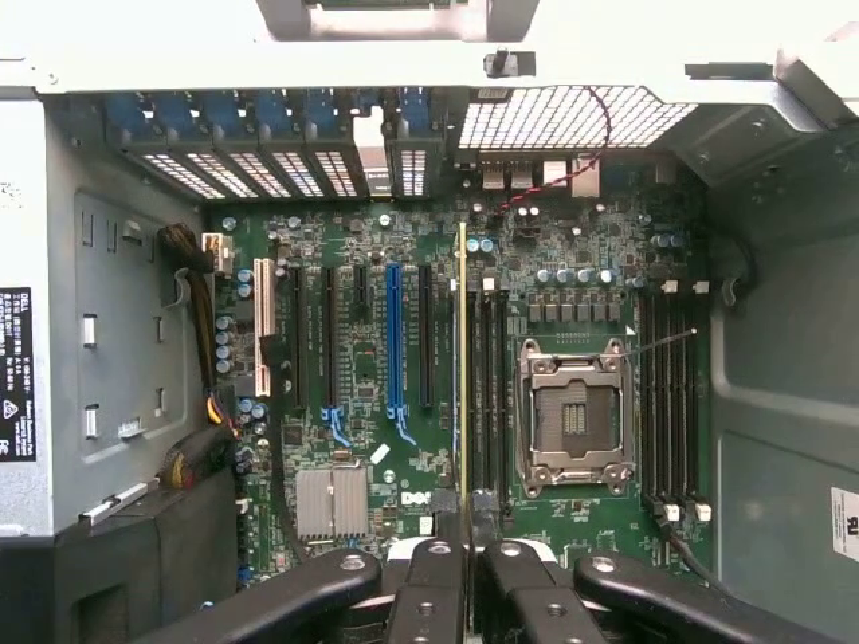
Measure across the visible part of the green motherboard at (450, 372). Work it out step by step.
Physical size ≈ 31.7 cm
Opposite edges: (221, 380), (708, 365)
Size in pixels = √((708 - 221)² + (380 - 365)²) = 487 px
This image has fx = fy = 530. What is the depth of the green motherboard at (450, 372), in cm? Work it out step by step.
Depth = focal length × physical size / size in pixels = 530 × 31.7 / 487 = 34.5 cm
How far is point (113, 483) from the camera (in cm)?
23.3
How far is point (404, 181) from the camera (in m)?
0.300
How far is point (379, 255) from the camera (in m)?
0.338
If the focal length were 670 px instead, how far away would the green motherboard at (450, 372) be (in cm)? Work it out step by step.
Depth = focal length × physical size / size in pixels = 670 × 31.7 / 487 = 43.6 cm
